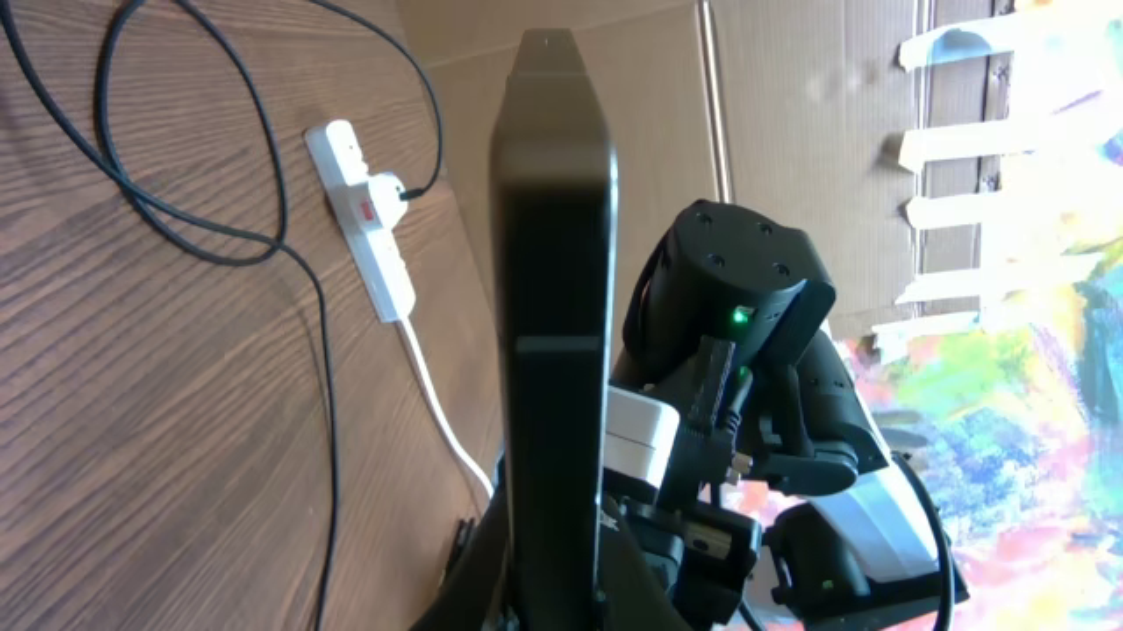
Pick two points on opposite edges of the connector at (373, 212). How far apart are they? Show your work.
Real size ≈ 20.2 cm
Edges: (336, 121), (412, 306)
Apparent size = √((412 - 336)² + (306 - 121)²) = 200 px
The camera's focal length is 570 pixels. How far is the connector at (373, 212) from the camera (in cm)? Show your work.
Distance from the camera = focal length · real size / apparent size = 570 · 20.2 / 200 = 57.6 cm
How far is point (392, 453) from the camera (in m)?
0.58
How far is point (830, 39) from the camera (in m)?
0.83
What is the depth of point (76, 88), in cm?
30.8
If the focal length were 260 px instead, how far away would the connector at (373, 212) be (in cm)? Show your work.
Distance from the camera = focal length · real size / apparent size = 260 · 20.2 / 200 = 26.3 cm
